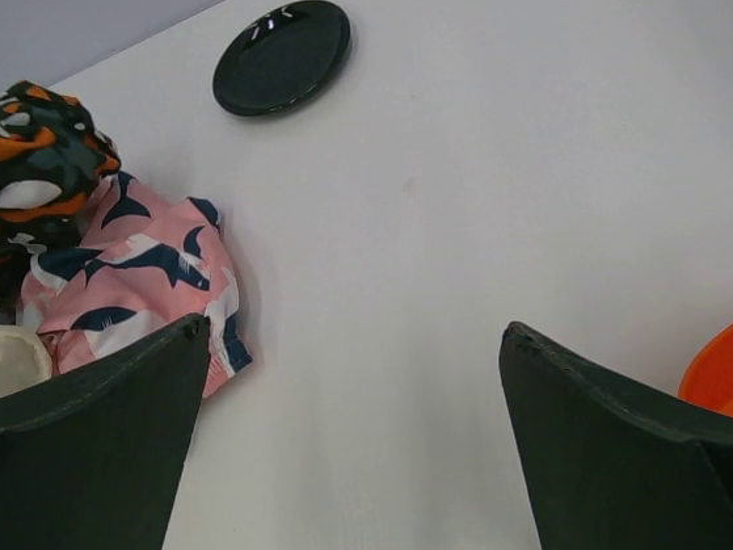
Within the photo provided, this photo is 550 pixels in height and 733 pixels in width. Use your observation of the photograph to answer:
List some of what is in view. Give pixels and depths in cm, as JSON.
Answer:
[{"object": "pink cloth", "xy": [138, 271], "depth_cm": 37.9}]

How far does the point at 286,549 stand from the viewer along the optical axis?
0.990 feet

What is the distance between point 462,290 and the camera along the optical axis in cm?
33.4

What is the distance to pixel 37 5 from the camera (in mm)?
588

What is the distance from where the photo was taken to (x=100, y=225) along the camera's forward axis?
423 mm

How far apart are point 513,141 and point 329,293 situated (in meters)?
0.172

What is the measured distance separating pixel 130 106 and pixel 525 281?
0.489 metres

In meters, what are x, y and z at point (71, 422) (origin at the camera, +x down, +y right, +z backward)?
(0.023, -0.046, -0.079)

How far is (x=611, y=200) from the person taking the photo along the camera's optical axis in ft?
1.067

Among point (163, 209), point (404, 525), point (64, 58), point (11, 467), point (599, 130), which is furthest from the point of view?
point (64, 58)

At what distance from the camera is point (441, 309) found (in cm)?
33.4

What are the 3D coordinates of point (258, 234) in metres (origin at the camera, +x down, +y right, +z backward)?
(-0.033, -0.088, -0.419)

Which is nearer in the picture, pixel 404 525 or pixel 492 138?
pixel 404 525

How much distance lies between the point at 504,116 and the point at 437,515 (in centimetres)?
27.8

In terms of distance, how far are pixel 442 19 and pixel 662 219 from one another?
268mm

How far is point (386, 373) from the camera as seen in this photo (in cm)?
32.8

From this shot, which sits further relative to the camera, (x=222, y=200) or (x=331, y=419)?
(x=222, y=200)

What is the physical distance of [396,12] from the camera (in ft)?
1.580
